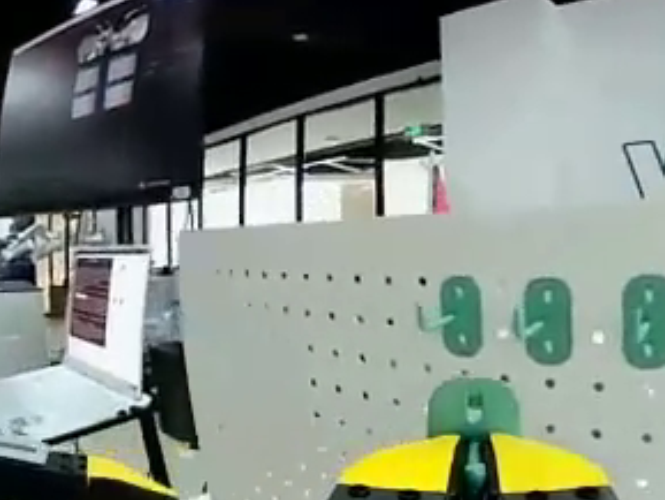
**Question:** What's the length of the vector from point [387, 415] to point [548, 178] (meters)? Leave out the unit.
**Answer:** 2.580

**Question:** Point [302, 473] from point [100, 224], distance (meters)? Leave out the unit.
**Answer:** 4.163

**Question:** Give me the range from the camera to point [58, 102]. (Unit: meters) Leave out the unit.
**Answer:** 0.764

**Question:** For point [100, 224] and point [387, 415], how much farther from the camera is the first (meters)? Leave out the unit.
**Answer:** 3.674

